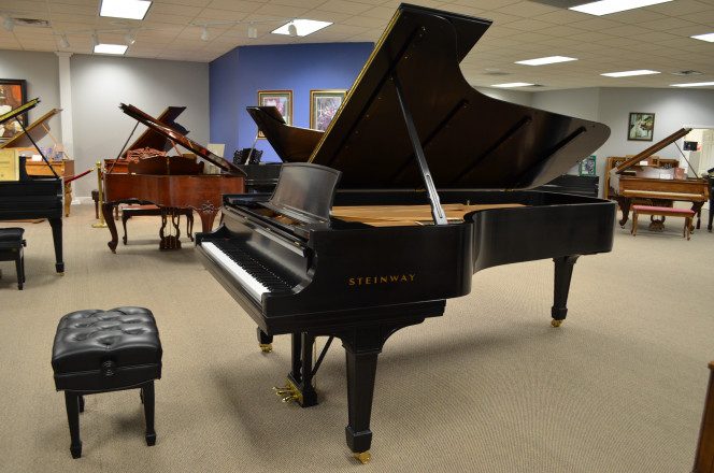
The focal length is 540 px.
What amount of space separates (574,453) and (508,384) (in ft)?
2.29

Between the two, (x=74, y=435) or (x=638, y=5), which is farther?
(x=638, y=5)

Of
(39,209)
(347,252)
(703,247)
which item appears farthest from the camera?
(703,247)

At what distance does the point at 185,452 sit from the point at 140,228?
250 inches

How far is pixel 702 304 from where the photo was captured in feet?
15.3

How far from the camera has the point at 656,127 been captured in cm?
1382

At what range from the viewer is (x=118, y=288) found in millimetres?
4645

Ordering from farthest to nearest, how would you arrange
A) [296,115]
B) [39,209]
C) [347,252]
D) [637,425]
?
[296,115], [39,209], [637,425], [347,252]

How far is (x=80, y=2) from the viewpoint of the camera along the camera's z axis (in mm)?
6684

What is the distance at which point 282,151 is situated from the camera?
12.6 ft

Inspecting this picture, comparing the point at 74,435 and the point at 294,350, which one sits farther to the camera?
the point at 294,350

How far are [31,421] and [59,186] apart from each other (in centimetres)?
295

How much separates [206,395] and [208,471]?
26.7 inches

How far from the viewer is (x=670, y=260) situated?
654cm

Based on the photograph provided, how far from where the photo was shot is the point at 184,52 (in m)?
10.4

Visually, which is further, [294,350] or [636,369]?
[636,369]

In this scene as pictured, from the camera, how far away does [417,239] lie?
2059mm

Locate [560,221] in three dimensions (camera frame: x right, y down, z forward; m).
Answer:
(1.21, -0.09, 3.20)

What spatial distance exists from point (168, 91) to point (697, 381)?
11.1 metres

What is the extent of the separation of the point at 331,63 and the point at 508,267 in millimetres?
4969

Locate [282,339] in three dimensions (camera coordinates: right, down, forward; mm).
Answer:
(-489, 673, 3537)

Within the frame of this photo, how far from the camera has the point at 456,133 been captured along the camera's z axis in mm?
3066

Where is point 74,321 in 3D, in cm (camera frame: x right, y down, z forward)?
(-121, 37, 232)
